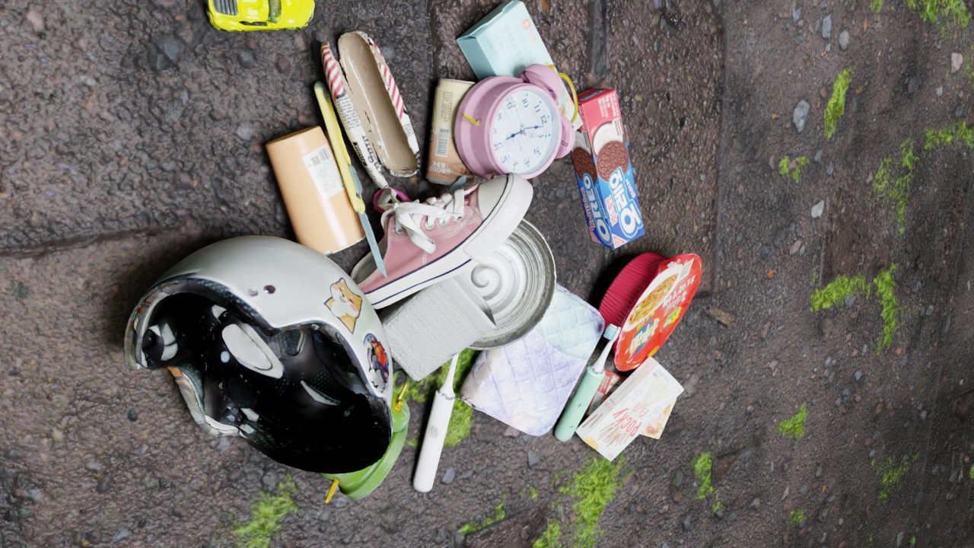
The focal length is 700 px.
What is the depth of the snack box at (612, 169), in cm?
92.6
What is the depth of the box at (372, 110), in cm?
73.7
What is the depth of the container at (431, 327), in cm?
80.8
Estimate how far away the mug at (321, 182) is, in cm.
72.9
